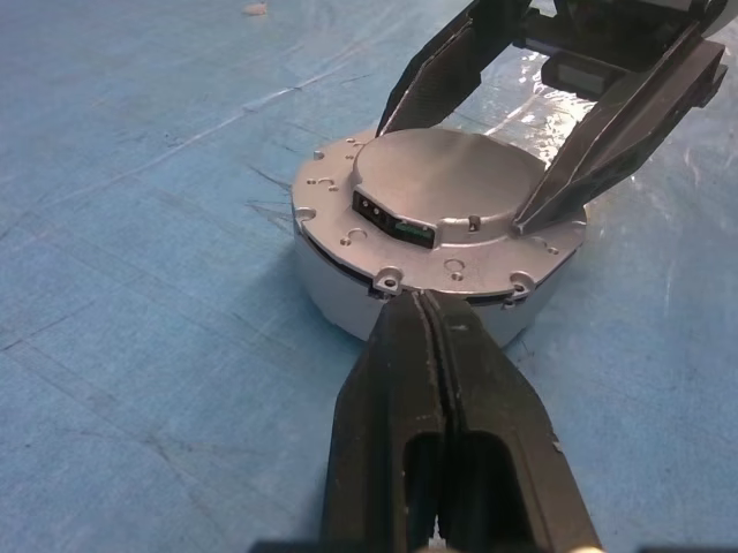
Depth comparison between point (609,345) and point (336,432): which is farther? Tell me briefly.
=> Point (609,345), by depth.
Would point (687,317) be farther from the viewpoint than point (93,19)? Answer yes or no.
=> no
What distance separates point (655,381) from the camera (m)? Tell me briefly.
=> Approximately 0.144 meters.
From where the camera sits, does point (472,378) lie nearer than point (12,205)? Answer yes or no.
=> yes
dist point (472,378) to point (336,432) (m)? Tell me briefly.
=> Estimated: 0.021 meters.
